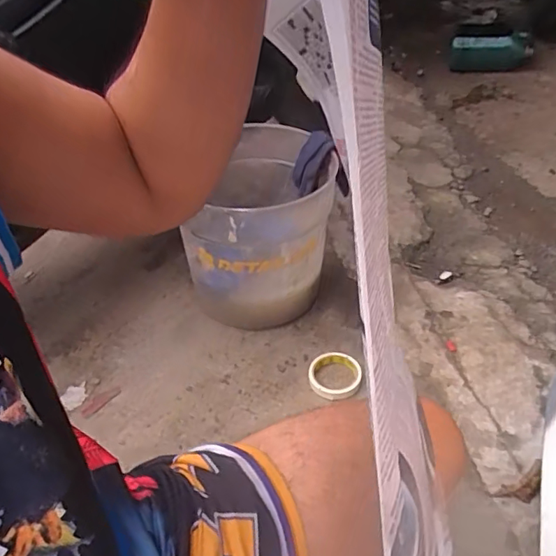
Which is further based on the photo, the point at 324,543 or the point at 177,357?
the point at 177,357

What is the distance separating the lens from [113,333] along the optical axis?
3.446 ft

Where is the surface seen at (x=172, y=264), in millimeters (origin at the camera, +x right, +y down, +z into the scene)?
(-243, -31, 1199)

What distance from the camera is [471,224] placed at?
1233mm

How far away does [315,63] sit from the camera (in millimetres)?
405

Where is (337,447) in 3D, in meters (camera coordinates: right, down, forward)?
(0.057, 0.163, 0.503)

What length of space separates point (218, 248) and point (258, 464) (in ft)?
1.541

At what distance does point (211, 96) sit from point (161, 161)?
0.065 m

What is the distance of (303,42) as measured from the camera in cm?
39.7

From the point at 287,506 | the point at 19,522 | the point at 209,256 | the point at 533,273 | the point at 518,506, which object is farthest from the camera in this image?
the point at 533,273

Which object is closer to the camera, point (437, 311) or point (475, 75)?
point (437, 311)

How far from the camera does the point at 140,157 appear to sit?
14.48 inches

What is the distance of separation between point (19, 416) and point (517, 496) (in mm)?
721

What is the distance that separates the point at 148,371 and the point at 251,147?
48.3 centimetres

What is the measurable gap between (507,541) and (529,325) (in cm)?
41.2

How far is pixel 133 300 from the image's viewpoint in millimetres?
1113

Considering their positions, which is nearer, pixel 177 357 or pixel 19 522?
pixel 19 522

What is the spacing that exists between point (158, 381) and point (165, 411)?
0.071 meters

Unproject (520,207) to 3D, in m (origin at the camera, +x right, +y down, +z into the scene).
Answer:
(0.592, -0.173, 1.276)

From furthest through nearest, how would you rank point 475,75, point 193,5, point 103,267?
point 475,75 → point 103,267 → point 193,5

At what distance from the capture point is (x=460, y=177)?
138.1 cm

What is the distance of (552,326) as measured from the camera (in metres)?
0.985

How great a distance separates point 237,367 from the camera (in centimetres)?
97.0
